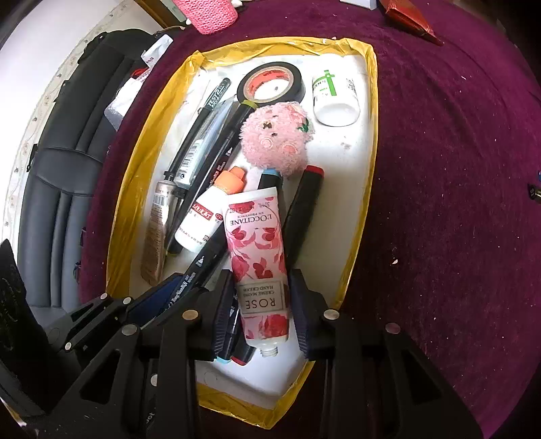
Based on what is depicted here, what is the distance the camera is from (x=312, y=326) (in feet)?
0.243

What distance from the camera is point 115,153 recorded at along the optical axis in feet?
0.834

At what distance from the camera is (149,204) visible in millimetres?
184

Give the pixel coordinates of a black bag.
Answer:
(68, 168)

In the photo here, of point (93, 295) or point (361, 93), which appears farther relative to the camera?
point (93, 295)

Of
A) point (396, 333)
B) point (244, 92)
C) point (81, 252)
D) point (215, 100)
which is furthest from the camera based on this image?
point (81, 252)

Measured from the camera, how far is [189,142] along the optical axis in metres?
0.188

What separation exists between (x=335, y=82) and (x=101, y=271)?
340 mm

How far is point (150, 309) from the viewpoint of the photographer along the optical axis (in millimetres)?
119

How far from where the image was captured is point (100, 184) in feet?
0.832

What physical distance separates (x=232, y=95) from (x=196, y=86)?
2.00 inches

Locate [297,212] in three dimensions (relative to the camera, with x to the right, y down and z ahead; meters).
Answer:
(0.023, -0.005, 0.127)

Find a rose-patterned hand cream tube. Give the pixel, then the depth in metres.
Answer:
(256,256), 0.118 metres

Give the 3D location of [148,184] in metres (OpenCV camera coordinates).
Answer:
(-0.110, -0.036, 0.182)

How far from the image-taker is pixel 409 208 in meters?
0.119

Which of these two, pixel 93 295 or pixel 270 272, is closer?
pixel 270 272

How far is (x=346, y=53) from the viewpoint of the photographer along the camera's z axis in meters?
0.113

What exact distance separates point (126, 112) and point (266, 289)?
14.23 inches

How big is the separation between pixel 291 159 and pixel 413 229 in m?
0.099
